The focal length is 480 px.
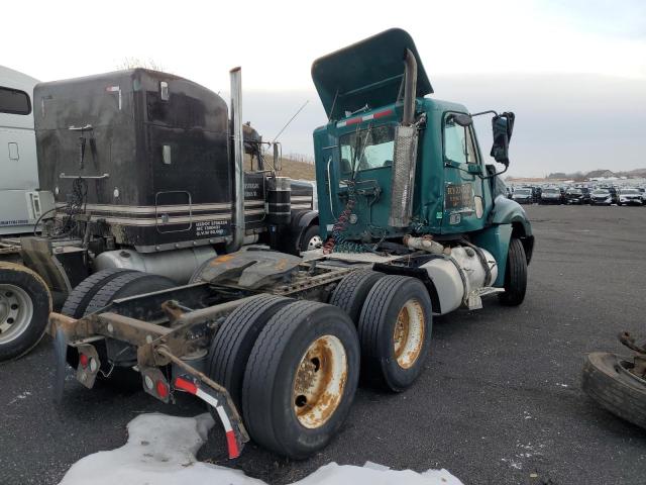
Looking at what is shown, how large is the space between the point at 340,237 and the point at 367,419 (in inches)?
122

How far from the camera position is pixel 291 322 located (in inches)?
115

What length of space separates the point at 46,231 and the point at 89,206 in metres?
0.89

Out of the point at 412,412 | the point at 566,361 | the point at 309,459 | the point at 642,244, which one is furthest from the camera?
the point at 642,244

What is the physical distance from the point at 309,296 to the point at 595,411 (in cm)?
240

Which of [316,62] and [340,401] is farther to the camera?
[316,62]

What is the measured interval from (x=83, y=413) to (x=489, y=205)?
5.32 m

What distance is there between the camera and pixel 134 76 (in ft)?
18.2

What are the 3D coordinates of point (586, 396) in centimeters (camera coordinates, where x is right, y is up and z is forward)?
(215, -125, 394)

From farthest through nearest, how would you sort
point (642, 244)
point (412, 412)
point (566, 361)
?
point (642, 244) > point (566, 361) > point (412, 412)

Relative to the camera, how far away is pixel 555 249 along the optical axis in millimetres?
13945

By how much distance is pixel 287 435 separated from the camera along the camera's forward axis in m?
2.79

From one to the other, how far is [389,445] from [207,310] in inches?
59.0

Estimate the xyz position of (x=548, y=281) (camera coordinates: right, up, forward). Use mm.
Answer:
(4197, -723, 9000)

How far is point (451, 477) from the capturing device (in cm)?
284

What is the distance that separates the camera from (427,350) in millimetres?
4441

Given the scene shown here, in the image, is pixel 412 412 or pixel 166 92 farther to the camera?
pixel 166 92

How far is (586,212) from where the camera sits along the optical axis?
3109cm

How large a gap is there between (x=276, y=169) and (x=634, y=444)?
591cm

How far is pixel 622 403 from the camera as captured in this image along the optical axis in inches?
128

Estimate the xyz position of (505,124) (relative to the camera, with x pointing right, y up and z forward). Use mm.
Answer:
(2167, 1399, 5754)

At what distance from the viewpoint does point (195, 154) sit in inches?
245

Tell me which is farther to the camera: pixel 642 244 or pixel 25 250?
pixel 642 244
